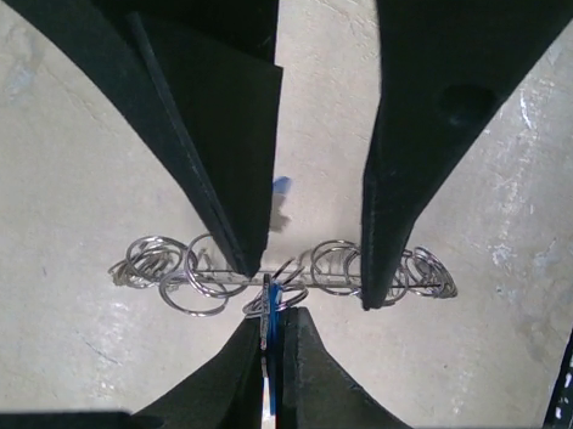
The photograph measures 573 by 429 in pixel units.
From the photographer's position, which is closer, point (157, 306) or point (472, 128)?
point (472, 128)

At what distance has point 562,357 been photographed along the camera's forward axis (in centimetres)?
29.9

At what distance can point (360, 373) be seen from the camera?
1.013ft

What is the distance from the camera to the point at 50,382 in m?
0.325

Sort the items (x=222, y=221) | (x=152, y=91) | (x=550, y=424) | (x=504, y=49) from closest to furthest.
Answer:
(x=504, y=49) → (x=152, y=91) → (x=222, y=221) → (x=550, y=424)

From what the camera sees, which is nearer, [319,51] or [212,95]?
[212,95]

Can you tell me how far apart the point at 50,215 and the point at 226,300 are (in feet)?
0.391

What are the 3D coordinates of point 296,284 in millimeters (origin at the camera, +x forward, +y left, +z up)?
(304, -6, -41)

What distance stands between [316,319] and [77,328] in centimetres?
14.7

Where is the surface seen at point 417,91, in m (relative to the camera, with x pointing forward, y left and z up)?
(0.067, -0.017, 0.016)

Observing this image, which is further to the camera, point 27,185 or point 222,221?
point 27,185

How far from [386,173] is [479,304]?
0.244 m

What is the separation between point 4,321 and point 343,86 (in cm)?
25.1

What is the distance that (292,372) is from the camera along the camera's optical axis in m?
0.097

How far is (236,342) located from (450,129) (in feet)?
0.223

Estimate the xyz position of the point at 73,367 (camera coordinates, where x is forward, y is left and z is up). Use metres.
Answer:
(0.323, 0.131, -0.094)

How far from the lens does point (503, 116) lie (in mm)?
297

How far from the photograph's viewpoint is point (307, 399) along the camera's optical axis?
83 millimetres

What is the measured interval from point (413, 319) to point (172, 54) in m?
0.254

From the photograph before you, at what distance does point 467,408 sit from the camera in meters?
0.304

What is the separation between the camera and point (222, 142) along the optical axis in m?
0.108

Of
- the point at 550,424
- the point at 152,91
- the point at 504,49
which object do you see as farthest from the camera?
the point at 550,424

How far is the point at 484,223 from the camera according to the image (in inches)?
11.82
